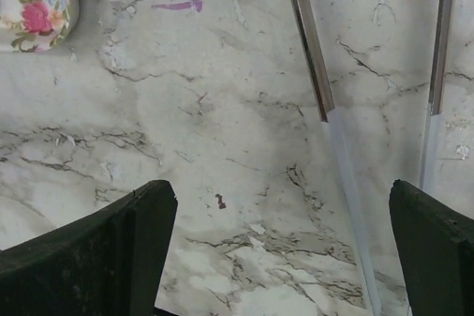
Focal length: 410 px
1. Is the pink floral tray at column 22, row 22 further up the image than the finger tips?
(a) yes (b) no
(a) yes
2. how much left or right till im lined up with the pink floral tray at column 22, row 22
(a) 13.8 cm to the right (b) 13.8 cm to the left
(b) 13.8 cm to the left
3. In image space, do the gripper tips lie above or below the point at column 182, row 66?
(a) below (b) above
(a) below
